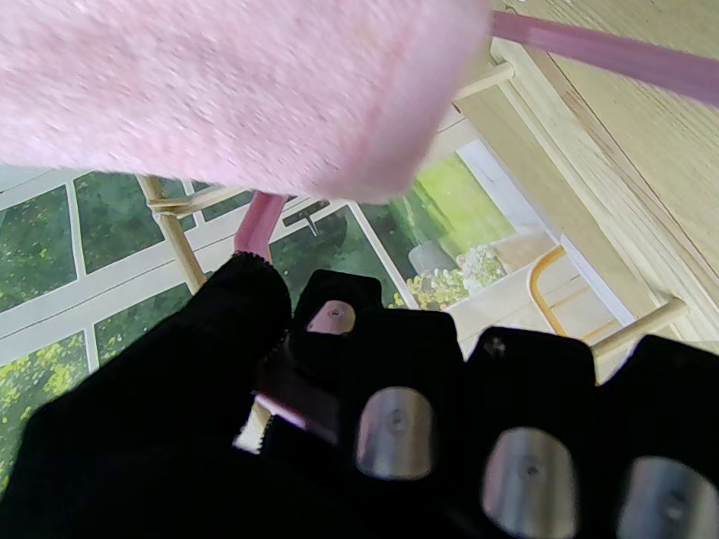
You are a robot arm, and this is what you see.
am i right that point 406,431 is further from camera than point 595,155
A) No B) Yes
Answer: A
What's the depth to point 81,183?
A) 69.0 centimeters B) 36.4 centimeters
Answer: A
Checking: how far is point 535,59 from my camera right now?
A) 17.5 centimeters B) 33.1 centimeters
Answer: B
